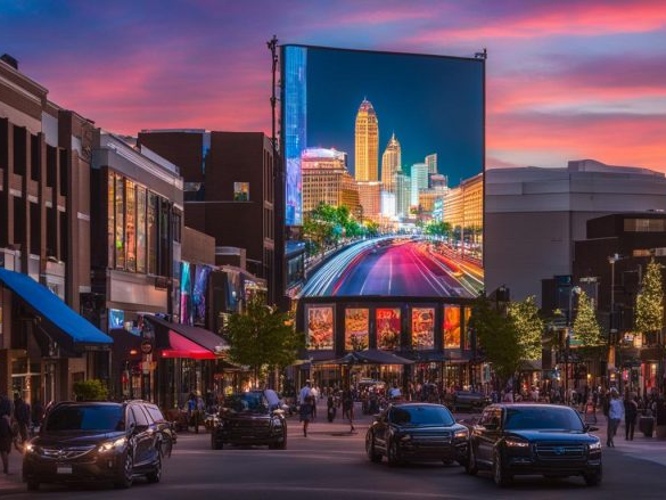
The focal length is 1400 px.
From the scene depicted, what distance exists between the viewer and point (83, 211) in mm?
59183

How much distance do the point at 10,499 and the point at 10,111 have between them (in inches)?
1015

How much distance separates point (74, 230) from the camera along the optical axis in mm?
57058

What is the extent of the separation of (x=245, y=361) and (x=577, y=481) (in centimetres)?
4788

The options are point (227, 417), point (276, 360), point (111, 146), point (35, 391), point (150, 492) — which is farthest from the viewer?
point (276, 360)

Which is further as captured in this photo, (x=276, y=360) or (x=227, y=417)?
(x=276, y=360)

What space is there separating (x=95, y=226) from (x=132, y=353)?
7412mm

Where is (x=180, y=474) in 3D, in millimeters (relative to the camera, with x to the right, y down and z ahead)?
(-3564, 5240, 32811)

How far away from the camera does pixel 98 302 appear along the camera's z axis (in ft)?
197

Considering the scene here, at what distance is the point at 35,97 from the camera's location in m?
52.9

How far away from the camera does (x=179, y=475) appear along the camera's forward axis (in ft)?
107

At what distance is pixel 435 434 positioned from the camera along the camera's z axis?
35.1m

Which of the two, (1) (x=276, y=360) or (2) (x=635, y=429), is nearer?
(2) (x=635, y=429)

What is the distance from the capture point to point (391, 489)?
27969 mm

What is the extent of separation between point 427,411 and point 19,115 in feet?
71.8

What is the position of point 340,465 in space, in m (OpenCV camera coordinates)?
(0.20, 5.51, 35.94)

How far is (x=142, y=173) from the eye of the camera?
68059 millimetres

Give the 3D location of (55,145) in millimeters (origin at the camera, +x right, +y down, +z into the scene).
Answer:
(-10960, -4132, 55402)

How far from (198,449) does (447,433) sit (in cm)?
1227

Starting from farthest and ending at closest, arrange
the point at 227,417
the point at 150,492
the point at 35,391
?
the point at 35,391
the point at 227,417
the point at 150,492

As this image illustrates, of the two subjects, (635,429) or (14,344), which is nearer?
(14,344)

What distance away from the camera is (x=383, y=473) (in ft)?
108

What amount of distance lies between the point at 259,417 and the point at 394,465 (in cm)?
953
